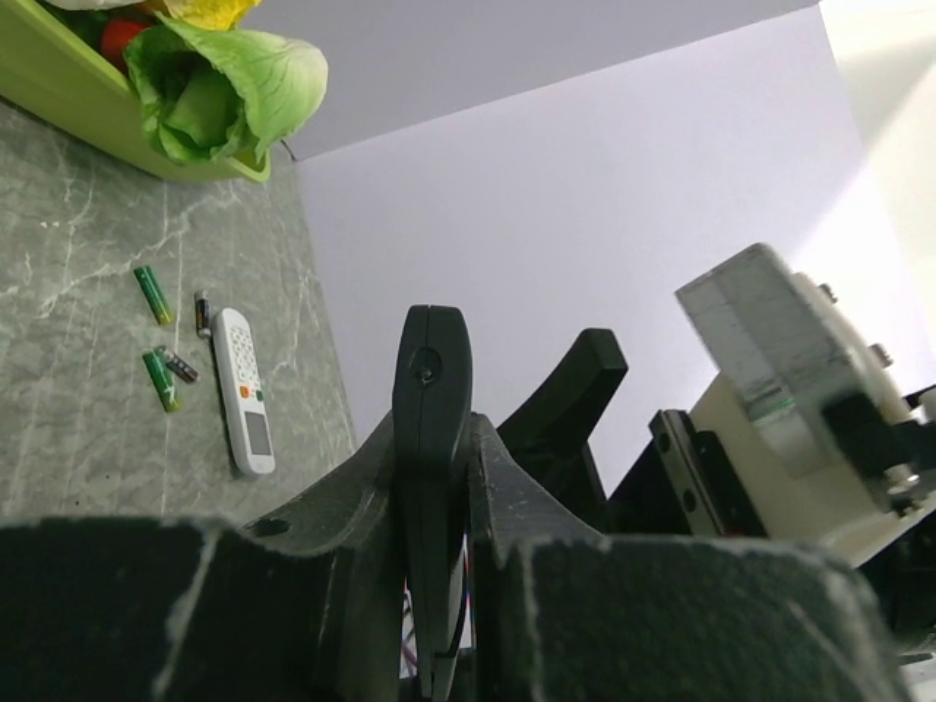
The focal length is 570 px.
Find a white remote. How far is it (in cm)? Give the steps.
Position in the image: (244, 408)
Opposite edges: (227, 309), (257, 474)
Size in the image = sqrt((257 - 227)^2 + (474 - 309)^2) = 168 px
Real size ≈ 14.1 cm
Distance from the camera = focal length * real size / size in the image = 570 * 14.1 / 168 = 47.8 cm
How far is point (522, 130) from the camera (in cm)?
92.1
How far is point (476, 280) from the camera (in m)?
0.886
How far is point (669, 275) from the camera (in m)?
0.859
